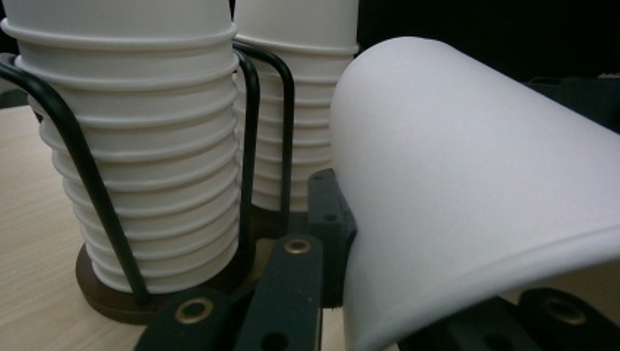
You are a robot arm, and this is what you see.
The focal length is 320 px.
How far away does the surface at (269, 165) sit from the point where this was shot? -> 21.7 centimeters
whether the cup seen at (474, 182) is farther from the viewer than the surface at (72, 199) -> No
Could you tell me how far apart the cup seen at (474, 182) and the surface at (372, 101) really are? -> 4.8 centimeters
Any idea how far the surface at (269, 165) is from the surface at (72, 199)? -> 11.0 centimeters
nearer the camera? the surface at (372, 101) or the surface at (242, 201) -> The surface at (372, 101)
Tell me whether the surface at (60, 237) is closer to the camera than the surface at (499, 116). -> No
